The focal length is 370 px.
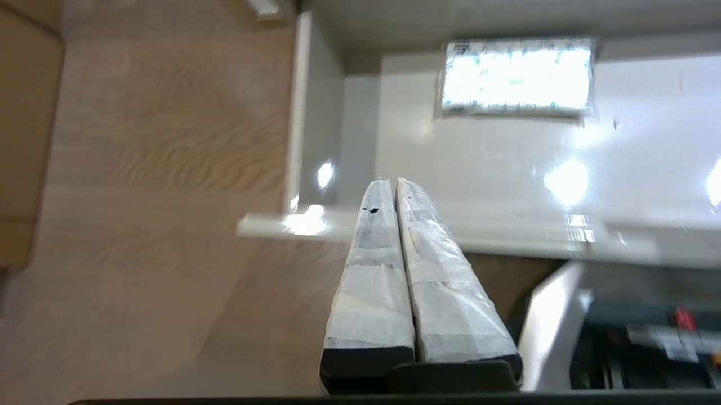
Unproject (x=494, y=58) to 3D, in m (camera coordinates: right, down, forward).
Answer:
(0.188, -0.212, 0.517)

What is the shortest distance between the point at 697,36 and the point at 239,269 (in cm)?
113.1

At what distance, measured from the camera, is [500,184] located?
0.540m

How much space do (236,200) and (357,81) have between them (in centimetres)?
70.5

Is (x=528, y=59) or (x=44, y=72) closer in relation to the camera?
(x=528, y=59)

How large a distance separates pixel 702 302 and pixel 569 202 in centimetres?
28.5

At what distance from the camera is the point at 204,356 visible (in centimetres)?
113.5

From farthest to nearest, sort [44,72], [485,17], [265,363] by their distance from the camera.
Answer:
[44,72]
[265,363]
[485,17]

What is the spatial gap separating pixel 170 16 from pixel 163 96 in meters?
0.297

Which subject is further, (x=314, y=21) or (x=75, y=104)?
(x=75, y=104)

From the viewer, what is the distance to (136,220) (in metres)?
1.289

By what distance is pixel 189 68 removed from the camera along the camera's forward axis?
127.2cm

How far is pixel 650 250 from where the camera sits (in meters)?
0.313

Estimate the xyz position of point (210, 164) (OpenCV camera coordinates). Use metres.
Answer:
(-0.499, -0.143, 1.210)

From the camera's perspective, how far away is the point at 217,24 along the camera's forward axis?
49.22 inches

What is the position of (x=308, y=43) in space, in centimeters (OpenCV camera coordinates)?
(-6.7, -21.0, 46.6)

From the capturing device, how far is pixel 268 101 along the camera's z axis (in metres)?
1.163

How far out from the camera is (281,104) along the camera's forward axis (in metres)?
1.148

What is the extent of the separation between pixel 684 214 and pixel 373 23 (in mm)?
488

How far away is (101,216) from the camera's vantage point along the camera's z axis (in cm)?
134.0

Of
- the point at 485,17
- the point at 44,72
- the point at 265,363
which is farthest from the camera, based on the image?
the point at 44,72

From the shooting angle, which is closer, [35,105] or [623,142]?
[623,142]

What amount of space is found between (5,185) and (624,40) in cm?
187.4
